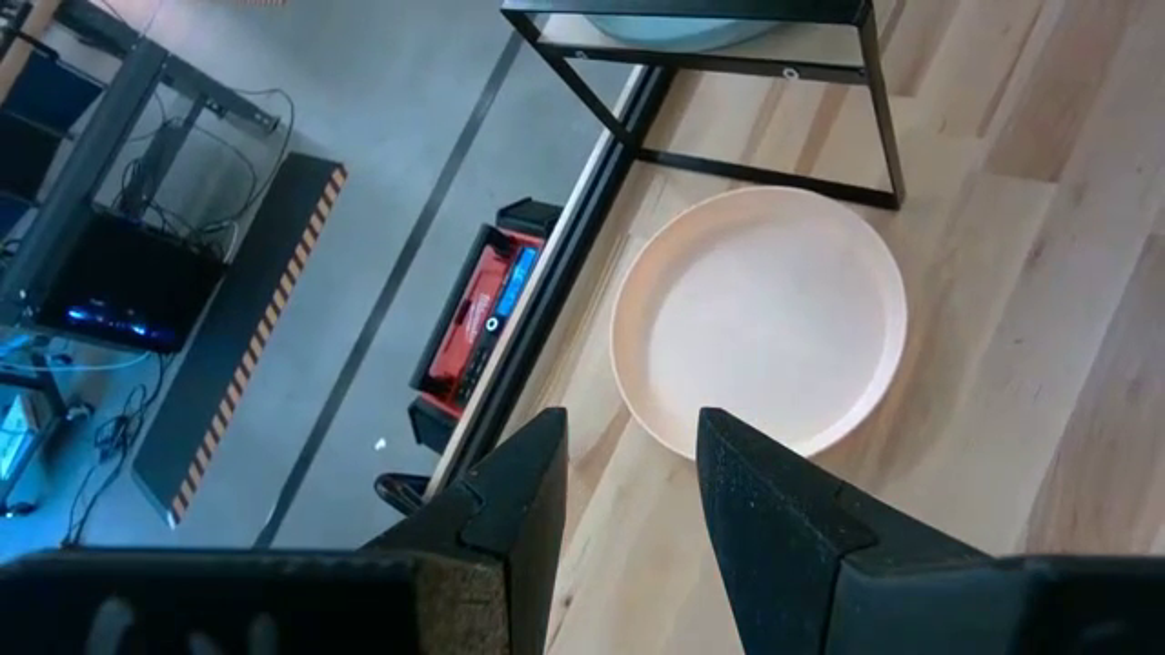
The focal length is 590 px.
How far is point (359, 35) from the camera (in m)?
2.567
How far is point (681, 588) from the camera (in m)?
0.362
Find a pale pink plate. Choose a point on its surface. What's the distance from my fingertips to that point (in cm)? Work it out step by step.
Where the fingertips would meet: at (640, 435), depth ≈ 11.0 cm
Pale pink plate: at (758, 324), depth ≈ 38.7 cm
Forward = object depth - fingertip depth = 38.7 - 11.0 = 27.7 cm
Right of the fingertips ≈ 10.3 cm
Down from the fingertips ≈ -2.4 cm
Straight-line distance = √(forward² + right² + down²) = √(27.7² + 10.3² + (-2.4)²) = 29.7 cm
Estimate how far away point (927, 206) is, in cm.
35.7
